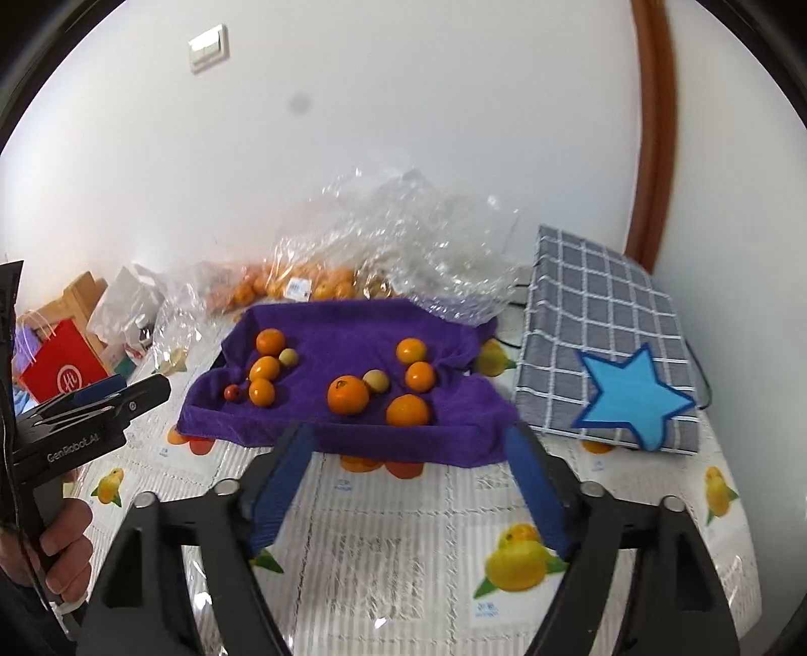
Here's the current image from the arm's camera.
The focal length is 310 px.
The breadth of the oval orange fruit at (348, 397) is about 0.04 metres.
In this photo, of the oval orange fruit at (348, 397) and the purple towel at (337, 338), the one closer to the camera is the oval orange fruit.
